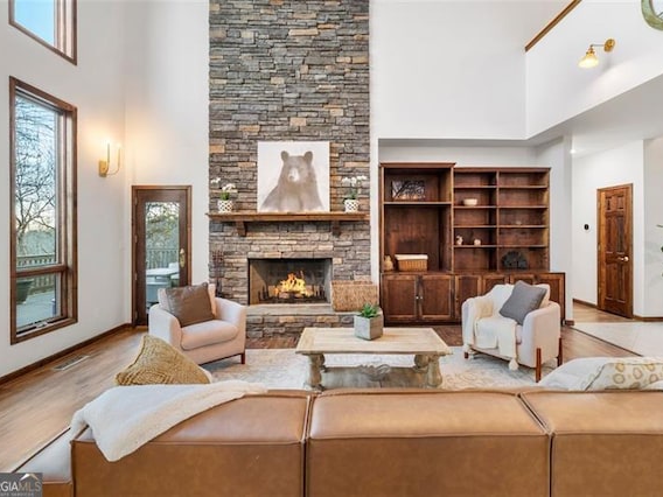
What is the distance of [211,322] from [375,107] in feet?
12.1

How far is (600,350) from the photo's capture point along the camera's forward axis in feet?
14.0

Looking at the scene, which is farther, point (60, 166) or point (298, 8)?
point (298, 8)

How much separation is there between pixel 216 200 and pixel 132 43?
96.6 inches

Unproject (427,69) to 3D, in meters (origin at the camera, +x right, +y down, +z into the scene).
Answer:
(1.38, -2.56, 5.50)

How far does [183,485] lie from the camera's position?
1069 mm

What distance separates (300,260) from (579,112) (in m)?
4.06

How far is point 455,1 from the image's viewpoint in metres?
5.46

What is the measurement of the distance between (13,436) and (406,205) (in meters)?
5.04

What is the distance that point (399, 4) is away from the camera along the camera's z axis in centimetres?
547

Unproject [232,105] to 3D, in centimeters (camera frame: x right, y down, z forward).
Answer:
(-138, -201, 550)

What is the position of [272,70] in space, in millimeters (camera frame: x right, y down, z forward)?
(-825, -2506, 5489)

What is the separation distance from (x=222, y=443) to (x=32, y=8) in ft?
16.0

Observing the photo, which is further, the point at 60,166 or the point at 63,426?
the point at 60,166

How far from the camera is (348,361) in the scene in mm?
3926

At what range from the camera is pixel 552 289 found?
5.40 meters

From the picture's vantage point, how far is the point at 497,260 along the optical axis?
5.93 m

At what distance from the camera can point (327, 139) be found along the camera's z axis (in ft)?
18.1

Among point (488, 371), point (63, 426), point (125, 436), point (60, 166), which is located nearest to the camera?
point (125, 436)

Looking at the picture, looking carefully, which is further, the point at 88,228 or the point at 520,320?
the point at 88,228

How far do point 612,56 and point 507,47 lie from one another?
1.93m

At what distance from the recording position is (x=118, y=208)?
541 centimetres

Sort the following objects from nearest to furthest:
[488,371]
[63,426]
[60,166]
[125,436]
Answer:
[125,436] < [63,426] < [488,371] < [60,166]
